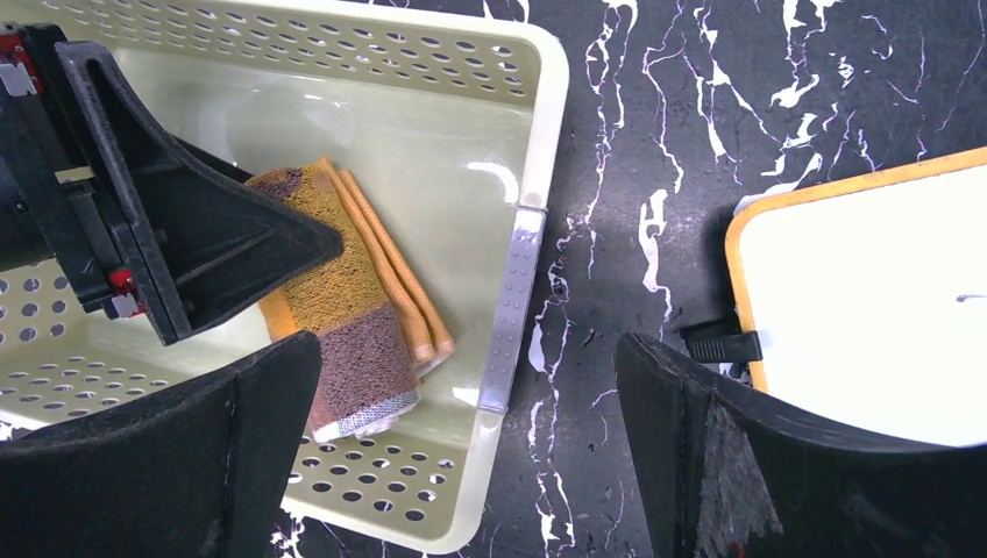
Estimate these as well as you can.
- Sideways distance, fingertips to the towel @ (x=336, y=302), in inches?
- 2.5 in left, approximately.
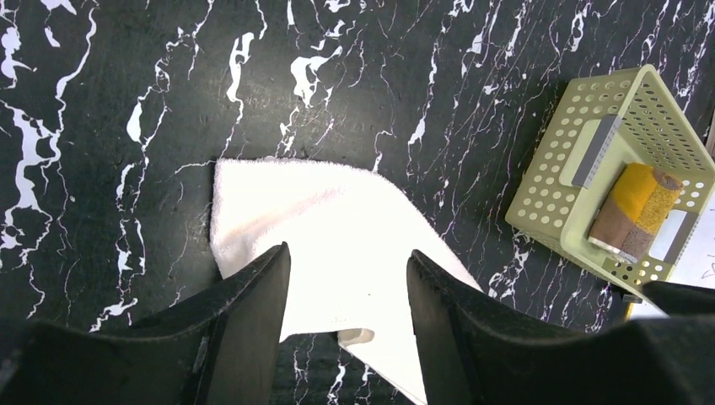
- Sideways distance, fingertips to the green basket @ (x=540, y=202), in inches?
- 8.4 in right, approximately.
